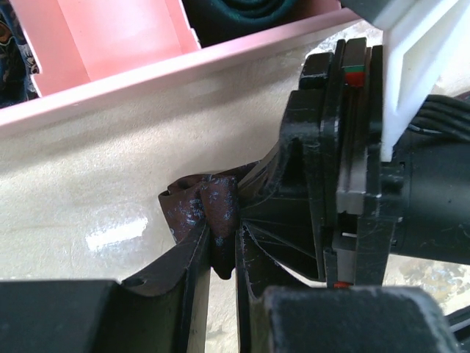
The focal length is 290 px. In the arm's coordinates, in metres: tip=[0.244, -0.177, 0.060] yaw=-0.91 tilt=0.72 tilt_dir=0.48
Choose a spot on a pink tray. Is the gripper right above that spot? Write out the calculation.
Pink tray: pixel (129, 51)
Where the gripper would land: (223, 226)
Offset right in the picture ≈ -0.052 m
Offset up in the picture ≈ 0.096 m
Picture right, in the arm's axes = (cos(yaw), sin(yaw)) = (cos(-0.91), sin(-0.91)) = (0.614, -0.790)
Picture up, in the arm's axes = (-sin(yaw), cos(yaw)) = (0.790, 0.614)
Move = offset right × picture right + offset up × picture up = -0.052 × (0.614, -0.790) + 0.096 × (0.790, 0.614) = (0.044, 0.100) m
Target = tip + move = (0.244, -0.177) + (0.044, 0.100) = (0.288, -0.077) m
Distance to move = √(0.044² + 0.100²) = 0.109 m
Lined up (within 0.02 m)? 0.109 ≥ 0.02, so no
